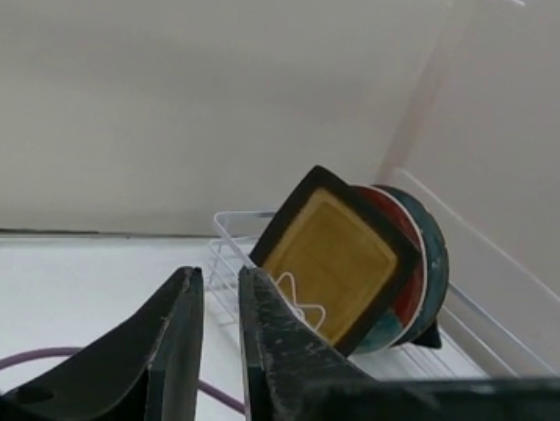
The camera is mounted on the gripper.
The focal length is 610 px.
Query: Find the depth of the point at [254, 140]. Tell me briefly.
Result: 92.7 cm from the camera.
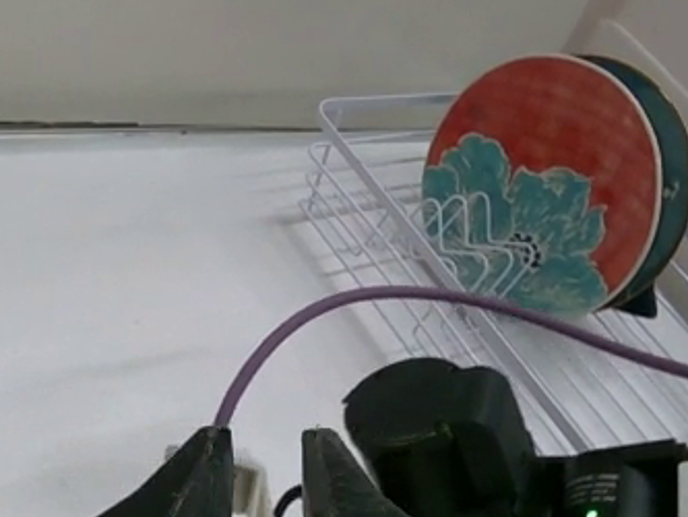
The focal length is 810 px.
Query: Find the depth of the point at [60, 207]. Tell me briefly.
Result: 62.6 cm from the camera.
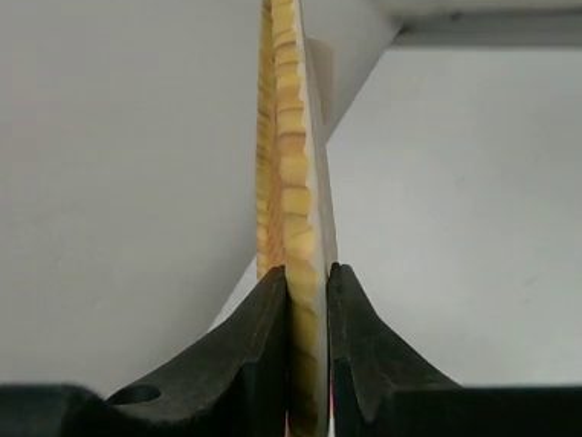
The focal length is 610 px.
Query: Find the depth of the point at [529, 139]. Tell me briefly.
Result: 51.2 cm from the camera.
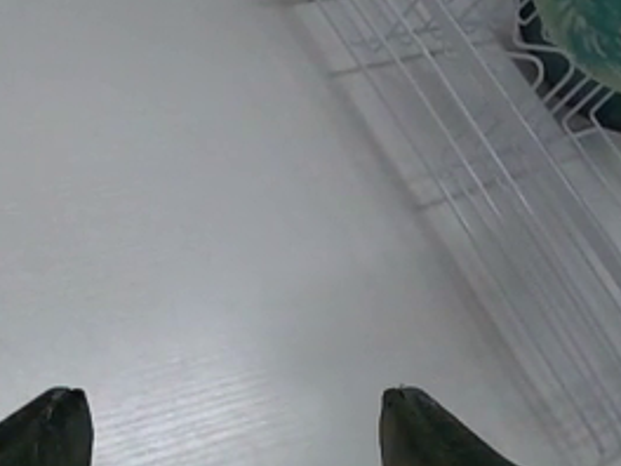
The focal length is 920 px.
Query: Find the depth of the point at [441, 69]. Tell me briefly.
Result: 67.5 cm from the camera.
